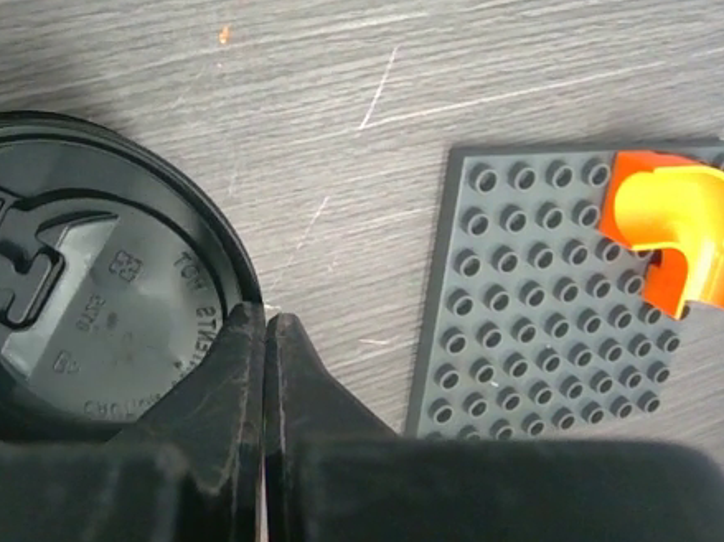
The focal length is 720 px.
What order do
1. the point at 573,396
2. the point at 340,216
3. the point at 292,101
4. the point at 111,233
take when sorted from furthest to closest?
the point at 573,396
the point at 340,216
the point at 292,101
the point at 111,233

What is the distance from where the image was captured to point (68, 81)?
0.186 meters

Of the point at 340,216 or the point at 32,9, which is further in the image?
the point at 340,216

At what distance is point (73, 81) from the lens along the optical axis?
187 millimetres

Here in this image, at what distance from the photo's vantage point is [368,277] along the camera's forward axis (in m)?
0.259

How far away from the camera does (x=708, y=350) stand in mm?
364

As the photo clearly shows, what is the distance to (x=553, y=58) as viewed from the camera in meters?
0.252

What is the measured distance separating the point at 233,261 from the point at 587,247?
0.174 meters

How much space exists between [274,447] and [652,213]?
9.11 inches

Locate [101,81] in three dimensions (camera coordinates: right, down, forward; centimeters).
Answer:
(-7.3, -5.3, 19.0)

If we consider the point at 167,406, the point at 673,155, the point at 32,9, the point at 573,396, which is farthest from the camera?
the point at 573,396

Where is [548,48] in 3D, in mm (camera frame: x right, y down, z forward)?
(63, -77, 249)

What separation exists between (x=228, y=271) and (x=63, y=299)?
0.040 metres

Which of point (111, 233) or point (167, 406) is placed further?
point (111, 233)

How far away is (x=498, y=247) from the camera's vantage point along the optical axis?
26.6 cm

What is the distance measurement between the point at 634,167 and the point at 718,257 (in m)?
0.060

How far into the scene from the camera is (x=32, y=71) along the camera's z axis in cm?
18.1

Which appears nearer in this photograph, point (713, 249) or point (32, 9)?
point (32, 9)

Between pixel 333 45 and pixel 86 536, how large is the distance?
0.663 ft

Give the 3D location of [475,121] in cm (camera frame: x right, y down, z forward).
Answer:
(3.8, -5.2, 25.0)

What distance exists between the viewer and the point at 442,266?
0.262 meters

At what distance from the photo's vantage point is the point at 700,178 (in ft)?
0.889

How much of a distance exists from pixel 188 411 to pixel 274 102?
144 mm
